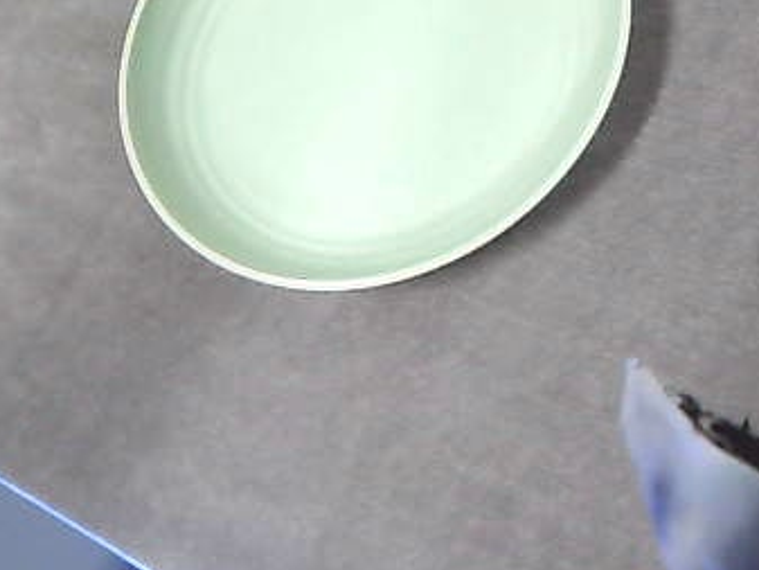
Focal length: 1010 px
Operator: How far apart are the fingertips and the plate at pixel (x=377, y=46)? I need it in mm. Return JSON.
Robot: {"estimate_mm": 277}
